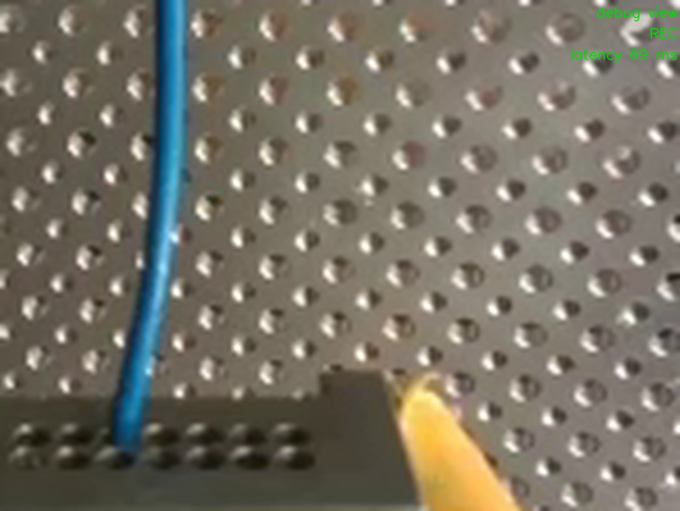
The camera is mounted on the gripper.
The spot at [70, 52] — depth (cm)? about 40.6 centimeters
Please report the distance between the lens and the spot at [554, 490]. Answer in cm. about 47.5 centimeters
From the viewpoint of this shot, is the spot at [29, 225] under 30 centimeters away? no
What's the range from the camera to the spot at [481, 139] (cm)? about 41.6 centimeters
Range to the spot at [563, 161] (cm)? about 41.8 centimeters
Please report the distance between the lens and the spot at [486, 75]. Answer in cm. about 40.6 centimeters
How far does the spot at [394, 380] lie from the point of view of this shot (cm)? about 45.9 centimeters
